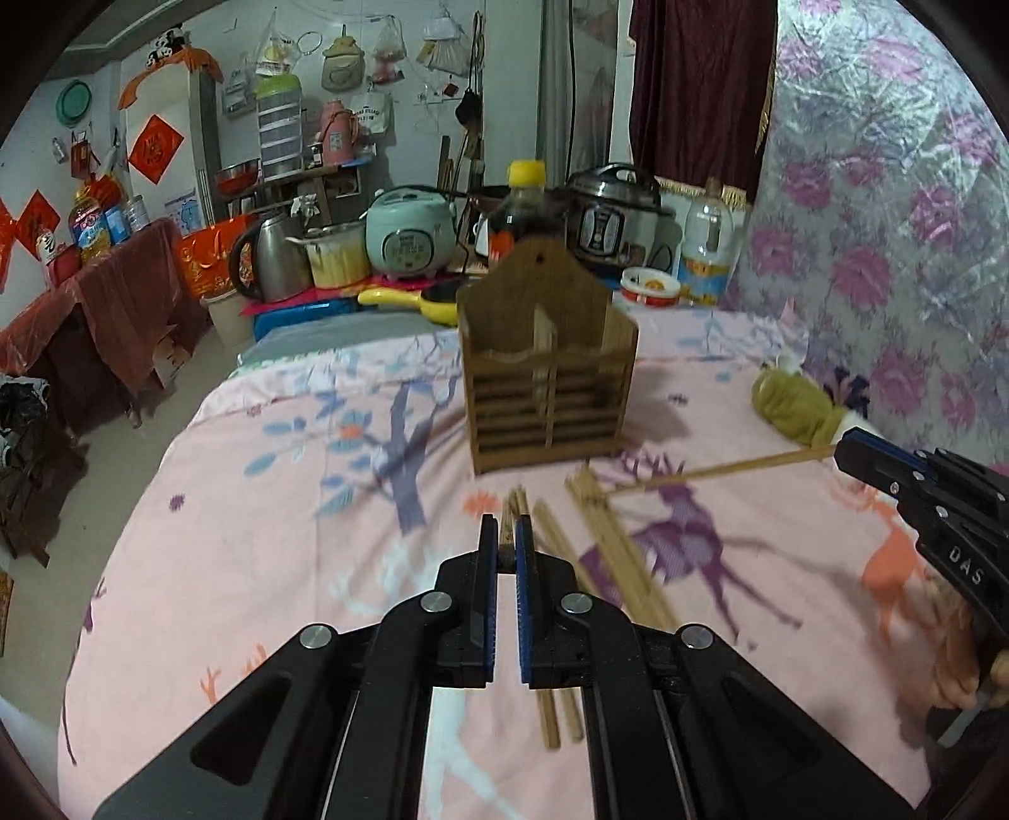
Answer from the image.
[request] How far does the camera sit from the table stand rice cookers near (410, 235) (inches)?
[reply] About 29.6 inches.
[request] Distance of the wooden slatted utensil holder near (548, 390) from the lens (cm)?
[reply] Somewhere near 31.7 centimetres.
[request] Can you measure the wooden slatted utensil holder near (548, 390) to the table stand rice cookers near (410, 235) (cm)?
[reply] Approximately 63.4 centimetres.
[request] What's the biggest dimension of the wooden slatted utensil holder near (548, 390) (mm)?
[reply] I make the wooden slatted utensil holder near (548, 390) about 203 millimetres.
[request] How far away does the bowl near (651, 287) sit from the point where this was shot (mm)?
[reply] Its depth is about 688 millimetres.
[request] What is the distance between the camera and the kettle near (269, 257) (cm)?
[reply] Roughly 74.2 centimetres from the viewpoint.
